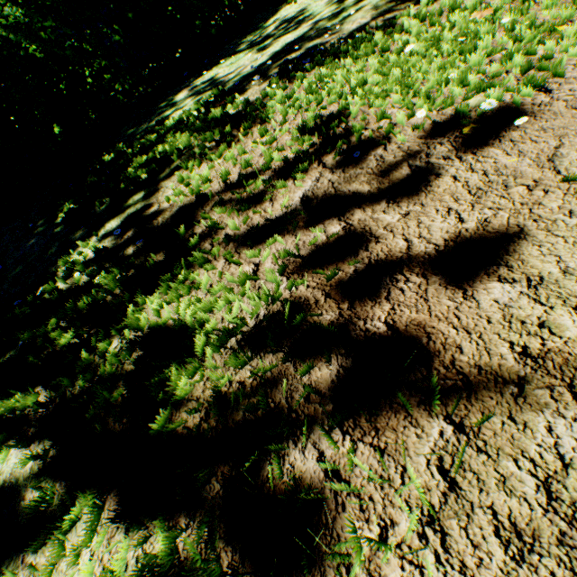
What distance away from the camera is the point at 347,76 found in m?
2.93

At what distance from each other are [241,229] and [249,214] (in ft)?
0.55

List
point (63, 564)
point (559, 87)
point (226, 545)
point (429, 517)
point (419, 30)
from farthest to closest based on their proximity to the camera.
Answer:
point (419, 30)
point (559, 87)
point (63, 564)
point (226, 545)
point (429, 517)

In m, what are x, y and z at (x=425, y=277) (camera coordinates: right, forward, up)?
(0.71, 1.49, 0.06)

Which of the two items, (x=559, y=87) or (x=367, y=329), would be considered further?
(x=559, y=87)

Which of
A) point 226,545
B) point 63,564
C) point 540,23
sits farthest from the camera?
point 540,23

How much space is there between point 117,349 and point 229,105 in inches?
131

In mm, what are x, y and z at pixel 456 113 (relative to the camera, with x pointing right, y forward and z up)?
(1167, 2002, 1217)

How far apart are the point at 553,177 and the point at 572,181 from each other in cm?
13

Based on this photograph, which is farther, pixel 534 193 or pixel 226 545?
pixel 534 193

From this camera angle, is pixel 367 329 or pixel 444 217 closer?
pixel 367 329

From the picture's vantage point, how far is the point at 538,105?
176cm

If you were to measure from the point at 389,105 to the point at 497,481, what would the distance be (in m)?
2.64

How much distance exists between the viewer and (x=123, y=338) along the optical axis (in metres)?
1.95

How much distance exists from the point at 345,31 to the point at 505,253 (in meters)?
4.02

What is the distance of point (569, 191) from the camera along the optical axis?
142cm

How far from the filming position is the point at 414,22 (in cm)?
295

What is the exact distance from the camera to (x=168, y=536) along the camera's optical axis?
1.15 meters

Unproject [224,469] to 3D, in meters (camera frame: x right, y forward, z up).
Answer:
(-0.29, 1.29, -0.81)

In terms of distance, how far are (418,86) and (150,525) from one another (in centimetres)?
336

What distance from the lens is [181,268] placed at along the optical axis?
87.8 inches

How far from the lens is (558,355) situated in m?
1.09

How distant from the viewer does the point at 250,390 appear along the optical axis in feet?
4.82
